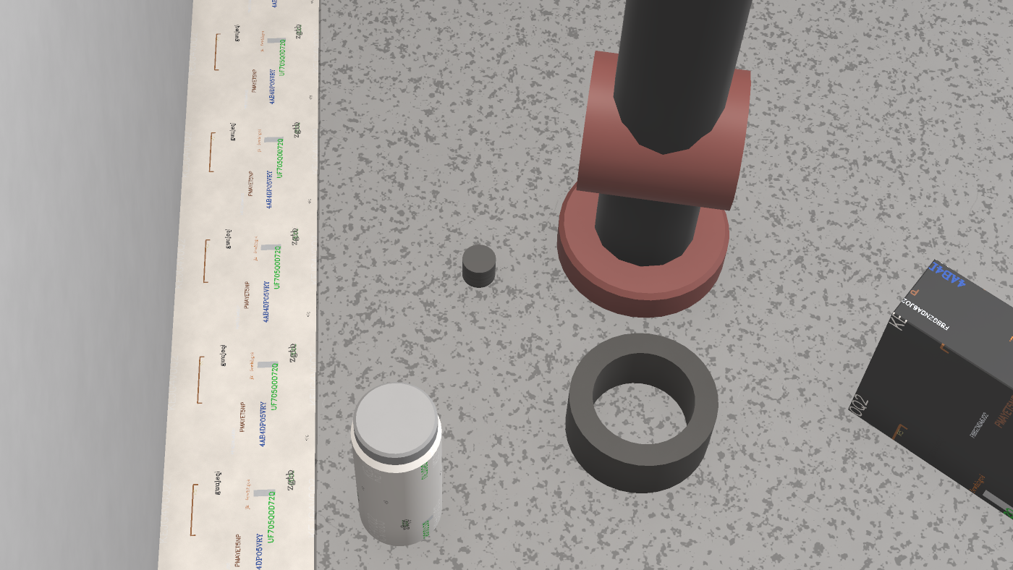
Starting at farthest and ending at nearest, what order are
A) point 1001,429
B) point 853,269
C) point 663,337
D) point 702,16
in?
1. point 853,269
2. point 663,337
3. point 1001,429
4. point 702,16

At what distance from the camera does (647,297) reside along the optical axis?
1263 mm

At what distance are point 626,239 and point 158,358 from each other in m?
1.128

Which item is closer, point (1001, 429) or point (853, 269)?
point (1001, 429)

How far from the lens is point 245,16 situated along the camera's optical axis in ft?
8.732

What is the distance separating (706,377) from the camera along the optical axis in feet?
3.969

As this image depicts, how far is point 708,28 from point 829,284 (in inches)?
14.45

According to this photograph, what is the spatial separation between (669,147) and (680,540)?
29.0 cm

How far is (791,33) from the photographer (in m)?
1.451

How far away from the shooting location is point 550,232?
52.39 inches

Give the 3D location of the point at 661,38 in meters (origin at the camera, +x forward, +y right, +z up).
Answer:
(1.027, 0.098, 0.156)

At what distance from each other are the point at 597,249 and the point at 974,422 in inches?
12.46

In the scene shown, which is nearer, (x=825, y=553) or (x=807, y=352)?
(x=825, y=553)

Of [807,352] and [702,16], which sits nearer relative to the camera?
[702,16]

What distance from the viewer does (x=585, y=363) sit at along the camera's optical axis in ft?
3.979

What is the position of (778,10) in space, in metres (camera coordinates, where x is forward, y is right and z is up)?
(1.464, 0.246, 0.248)

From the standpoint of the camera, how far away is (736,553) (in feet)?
3.899

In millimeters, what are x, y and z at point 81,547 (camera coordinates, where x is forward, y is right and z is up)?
(1681, -440, -272)

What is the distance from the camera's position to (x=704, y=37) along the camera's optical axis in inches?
40.16

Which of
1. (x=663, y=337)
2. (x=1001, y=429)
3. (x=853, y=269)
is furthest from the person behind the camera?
(x=853, y=269)

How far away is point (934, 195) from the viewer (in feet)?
4.470

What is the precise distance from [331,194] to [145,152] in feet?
2.888

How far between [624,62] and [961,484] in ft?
1.376
